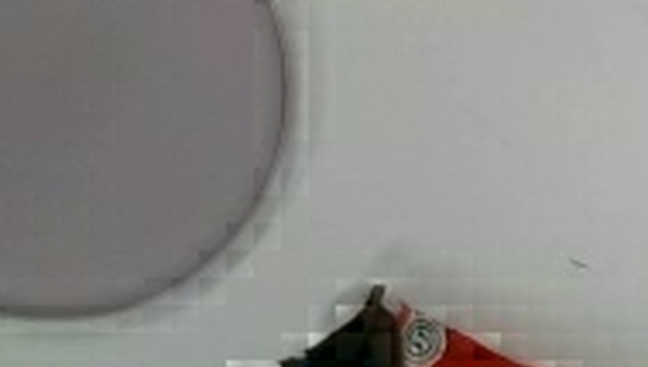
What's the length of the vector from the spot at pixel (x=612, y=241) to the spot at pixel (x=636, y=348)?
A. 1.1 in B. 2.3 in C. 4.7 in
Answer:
B
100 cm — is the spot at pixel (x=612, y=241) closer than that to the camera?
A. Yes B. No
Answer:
A
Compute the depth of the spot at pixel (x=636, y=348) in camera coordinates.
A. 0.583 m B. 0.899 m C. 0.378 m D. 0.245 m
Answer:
A
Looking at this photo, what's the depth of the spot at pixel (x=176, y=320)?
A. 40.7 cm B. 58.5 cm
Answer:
B
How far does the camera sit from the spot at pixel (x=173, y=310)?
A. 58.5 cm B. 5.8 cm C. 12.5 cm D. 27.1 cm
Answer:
A
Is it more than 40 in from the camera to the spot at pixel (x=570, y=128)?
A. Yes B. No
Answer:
B
